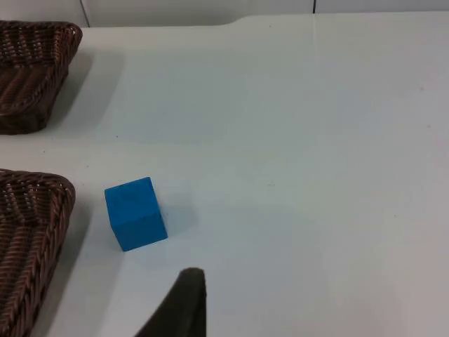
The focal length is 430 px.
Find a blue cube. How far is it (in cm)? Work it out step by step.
Location: (135, 214)
Endpoints: (125, 183), (144, 245)
Apparent size = √((144 - 125)² + (245 - 183)²) = 65 px
Real size ≈ 6.7 cm
Depth = focal length × real size / apparent size = 430 × 6.7 / 65 = 44.3 cm
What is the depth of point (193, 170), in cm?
51.2
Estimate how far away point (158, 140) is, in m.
0.55
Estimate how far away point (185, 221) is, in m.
0.47
